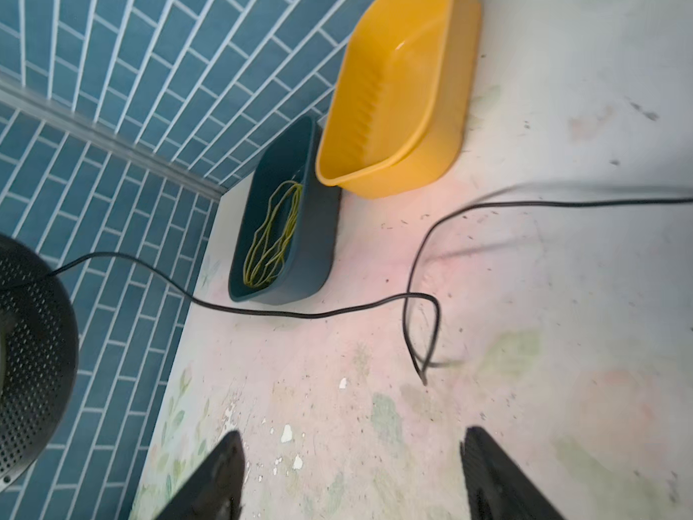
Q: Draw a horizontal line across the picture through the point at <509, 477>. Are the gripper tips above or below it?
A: above
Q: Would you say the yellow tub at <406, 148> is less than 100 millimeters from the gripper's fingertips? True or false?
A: false
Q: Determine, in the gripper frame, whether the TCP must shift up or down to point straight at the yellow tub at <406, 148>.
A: up
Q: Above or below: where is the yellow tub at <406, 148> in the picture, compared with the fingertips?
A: above
